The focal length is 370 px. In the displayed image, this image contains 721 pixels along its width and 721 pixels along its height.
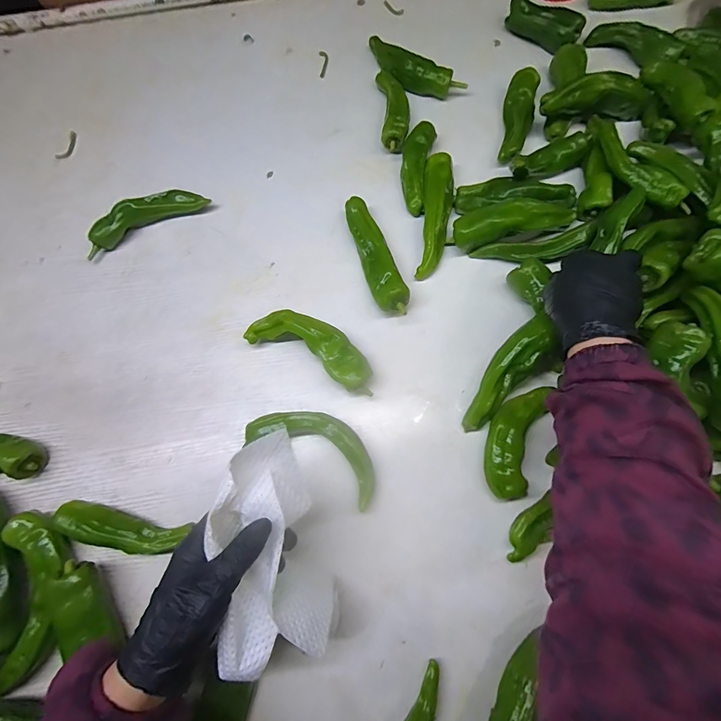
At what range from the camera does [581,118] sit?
503 millimetres

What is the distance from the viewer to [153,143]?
54.3 centimetres

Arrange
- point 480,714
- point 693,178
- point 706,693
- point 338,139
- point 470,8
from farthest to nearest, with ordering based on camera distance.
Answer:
point 470,8, point 338,139, point 693,178, point 480,714, point 706,693

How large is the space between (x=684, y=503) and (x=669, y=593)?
1.91 inches

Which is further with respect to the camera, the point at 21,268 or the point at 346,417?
the point at 21,268

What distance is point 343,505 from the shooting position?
0.391 meters

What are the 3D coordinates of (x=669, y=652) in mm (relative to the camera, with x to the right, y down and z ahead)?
(139, 131, 166)

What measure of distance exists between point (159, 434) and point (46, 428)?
0.148m

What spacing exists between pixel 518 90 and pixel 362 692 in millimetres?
718

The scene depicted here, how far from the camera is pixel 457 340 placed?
0.430 m

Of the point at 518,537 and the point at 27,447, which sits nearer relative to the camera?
the point at 518,537

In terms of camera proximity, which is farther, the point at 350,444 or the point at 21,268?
the point at 21,268

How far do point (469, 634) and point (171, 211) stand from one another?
607 millimetres

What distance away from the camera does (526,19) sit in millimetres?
527

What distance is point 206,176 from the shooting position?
20.51 inches

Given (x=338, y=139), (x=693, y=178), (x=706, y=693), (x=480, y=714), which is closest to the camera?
(x=706, y=693)

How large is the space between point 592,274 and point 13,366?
0.674m

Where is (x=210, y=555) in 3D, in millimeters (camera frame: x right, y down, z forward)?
(-110, 143, 272)

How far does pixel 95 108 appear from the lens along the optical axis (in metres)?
0.562

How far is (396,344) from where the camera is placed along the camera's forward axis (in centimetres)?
43.9

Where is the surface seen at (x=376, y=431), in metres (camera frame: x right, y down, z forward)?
(0.017, 0.078, 0.408)

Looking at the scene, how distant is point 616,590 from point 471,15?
766mm

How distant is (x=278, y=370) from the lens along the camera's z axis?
44.2 cm
